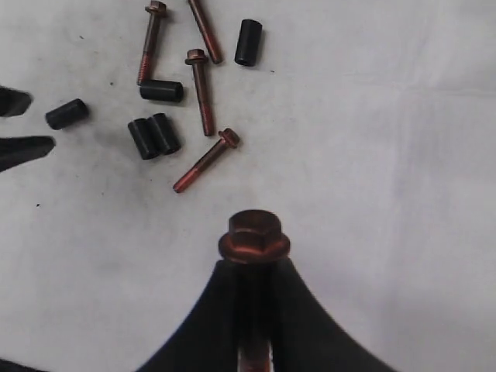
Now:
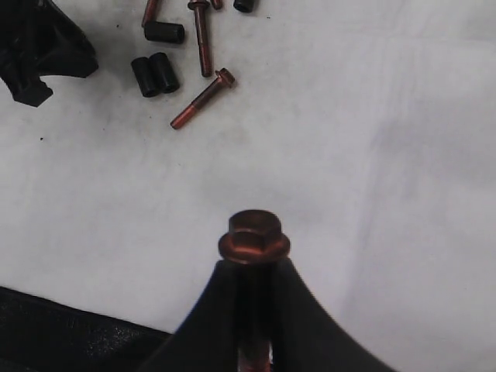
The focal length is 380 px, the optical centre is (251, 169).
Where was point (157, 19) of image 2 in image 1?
[153, 77]
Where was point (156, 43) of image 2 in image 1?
[154, 102]
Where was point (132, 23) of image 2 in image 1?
[127, 82]
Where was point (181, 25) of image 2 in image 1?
[179, 83]
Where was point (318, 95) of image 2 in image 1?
[330, 153]
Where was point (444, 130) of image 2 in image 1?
[470, 189]
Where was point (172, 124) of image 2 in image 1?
[174, 187]
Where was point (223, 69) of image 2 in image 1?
[227, 129]
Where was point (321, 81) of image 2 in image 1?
[332, 138]
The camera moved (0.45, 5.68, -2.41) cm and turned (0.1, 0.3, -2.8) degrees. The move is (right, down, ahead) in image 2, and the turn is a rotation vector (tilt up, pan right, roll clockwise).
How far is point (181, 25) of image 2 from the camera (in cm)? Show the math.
Match in image 1: (179, 83)
Lens distortion: small
Corrected for the turn = (179, 83) rotated by (-0.1, -0.3, 2.8) degrees = (181, 80)
Shift in y = 80 - 25 = 55 px
Pixels from centre = 80 - 169 = -89 px
Depth = (focal length * move down - pixels from centre * move ahead) / shift = (380 * 5.68 - (-89) * (-2.41)) / 55 = (2158.4 - 214.49) / 55 = 1943.91 / 55 = 35.3 cm
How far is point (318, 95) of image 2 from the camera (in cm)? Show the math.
Match in image 1: (330, 153)
Lens distortion: small
Corrected for the turn = (330, 153) rotated by (-0.1, -0.3, 2.8) degrees = (329, 158)
Shift in y = 158 - 95 = 63 px
Pixels from centre = 158 - 169 = -11 px
Depth = (focal length * move down - pixels from centre * move ahead) / shift = (380 * 5.68 - (-11) * (-2.41)) / 63 = (2158.4 - 26.51) / 63 = 2131.89 / 63 = 33.8 cm
